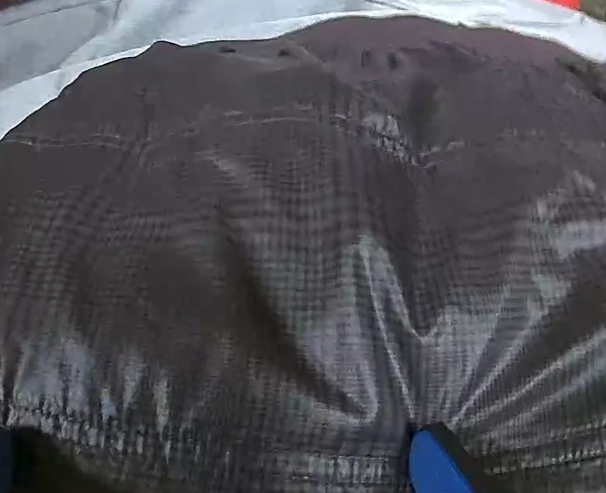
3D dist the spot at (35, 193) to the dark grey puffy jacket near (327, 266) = 101 mm.
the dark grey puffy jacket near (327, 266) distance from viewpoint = 124 mm.
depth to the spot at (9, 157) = 156 mm.
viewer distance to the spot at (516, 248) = 131 mm.
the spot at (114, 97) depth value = 192 mm.
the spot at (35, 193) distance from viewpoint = 142 mm.
